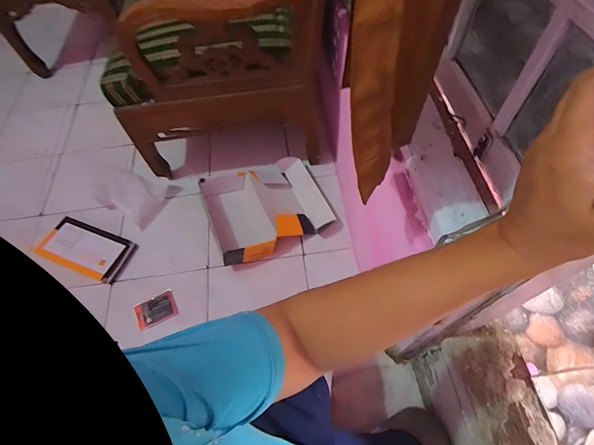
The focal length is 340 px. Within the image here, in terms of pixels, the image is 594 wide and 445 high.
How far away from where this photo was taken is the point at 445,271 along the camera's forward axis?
29.5 centimetres

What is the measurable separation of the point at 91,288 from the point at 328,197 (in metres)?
0.841

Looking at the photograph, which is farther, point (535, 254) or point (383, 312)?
point (383, 312)

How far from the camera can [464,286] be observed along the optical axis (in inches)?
11.28

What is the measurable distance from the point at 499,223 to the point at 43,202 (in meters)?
1.535

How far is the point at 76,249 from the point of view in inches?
43.69

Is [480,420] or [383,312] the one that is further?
[480,420]

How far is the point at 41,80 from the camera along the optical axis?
166.8 cm

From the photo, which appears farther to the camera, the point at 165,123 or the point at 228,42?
the point at 165,123

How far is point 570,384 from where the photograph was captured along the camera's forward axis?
0.544m

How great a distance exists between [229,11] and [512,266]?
880 millimetres

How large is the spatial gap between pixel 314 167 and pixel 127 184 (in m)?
0.677

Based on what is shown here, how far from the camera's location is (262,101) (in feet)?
3.330

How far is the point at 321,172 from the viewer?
1243mm

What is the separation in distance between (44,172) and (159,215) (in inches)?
25.03

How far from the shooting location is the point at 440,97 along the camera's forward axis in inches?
25.93

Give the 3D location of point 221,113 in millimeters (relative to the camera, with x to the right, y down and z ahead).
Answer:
(-231, -332, 1028)

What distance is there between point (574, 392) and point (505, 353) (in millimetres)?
104

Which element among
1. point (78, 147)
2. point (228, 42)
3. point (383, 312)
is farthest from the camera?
point (78, 147)

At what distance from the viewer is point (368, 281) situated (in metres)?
0.334

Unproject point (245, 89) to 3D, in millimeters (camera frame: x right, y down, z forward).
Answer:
(-149, -387, 977)

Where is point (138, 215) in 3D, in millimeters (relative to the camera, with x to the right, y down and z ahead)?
(-555, -26, 1179)

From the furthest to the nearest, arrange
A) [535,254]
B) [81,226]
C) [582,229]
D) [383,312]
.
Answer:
[81,226] → [383,312] → [535,254] → [582,229]
